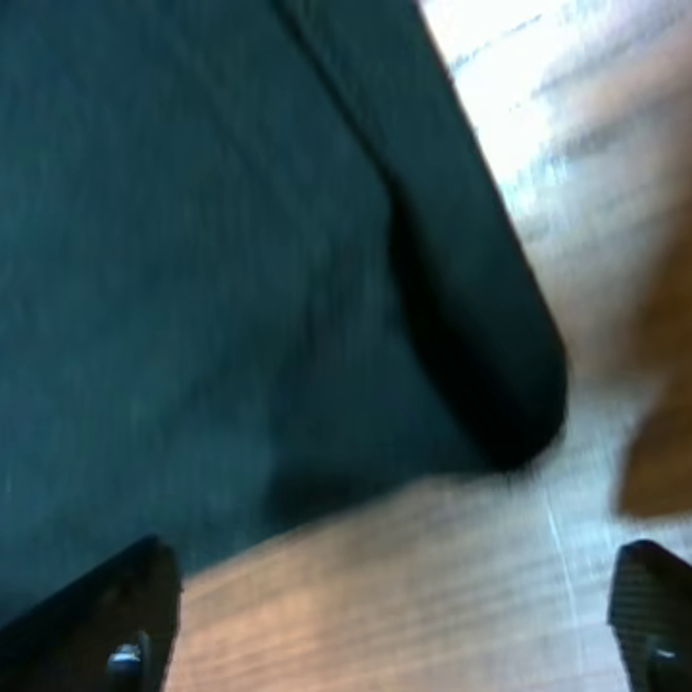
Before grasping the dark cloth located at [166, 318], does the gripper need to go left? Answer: Yes.
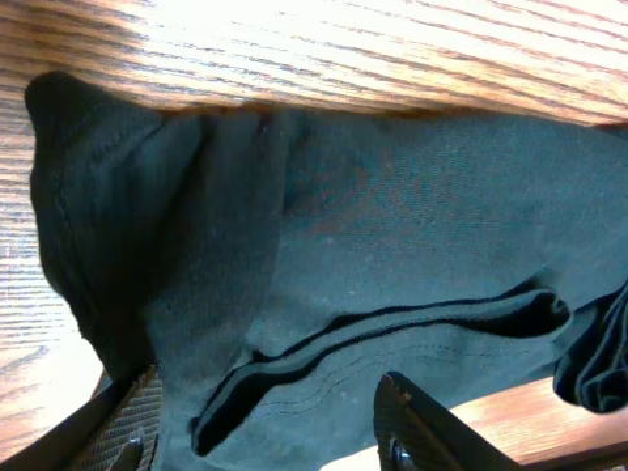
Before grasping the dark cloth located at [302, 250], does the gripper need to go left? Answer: No.
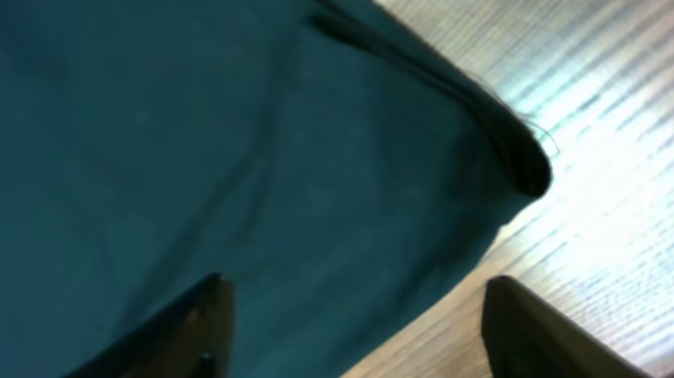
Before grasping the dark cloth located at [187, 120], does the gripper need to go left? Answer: Yes.
